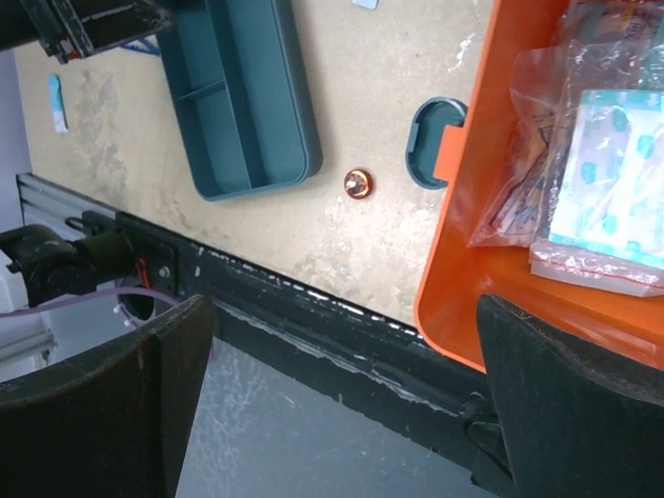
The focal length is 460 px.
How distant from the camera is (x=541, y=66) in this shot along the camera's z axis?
24.9cm

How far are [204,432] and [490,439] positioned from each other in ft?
1.366

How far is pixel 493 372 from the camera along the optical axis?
0.130 metres

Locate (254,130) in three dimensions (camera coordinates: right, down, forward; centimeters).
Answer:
(-7.6, -11.6, 45.2)

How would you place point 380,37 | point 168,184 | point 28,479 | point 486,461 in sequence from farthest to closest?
point 168,184
point 486,461
point 380,37
point 28,479

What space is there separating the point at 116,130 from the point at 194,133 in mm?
163

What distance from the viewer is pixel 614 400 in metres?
0.070

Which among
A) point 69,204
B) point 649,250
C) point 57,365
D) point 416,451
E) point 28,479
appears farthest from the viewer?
point 69,204

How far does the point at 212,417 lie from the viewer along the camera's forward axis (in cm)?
62.1

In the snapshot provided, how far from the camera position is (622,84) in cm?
22.7

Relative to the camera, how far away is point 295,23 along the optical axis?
1.305 ft

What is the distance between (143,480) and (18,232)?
53.2 centimetres

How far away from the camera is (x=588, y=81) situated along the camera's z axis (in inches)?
9.15

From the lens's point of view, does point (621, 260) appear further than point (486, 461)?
No

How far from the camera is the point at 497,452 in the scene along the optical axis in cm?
38.2

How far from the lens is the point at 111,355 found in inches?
3.71

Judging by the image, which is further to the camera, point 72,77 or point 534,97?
point 72,77

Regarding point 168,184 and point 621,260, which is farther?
point 168,184

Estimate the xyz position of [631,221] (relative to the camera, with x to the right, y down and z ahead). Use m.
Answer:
(0.163, -0.015, 0.240)

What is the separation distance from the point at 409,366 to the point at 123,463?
13.96 inches

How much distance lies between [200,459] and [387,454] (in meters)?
0.340

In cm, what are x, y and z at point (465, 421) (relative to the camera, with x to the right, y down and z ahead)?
(11.8, 15.3, 39.7)

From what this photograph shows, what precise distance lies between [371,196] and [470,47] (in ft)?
0.460
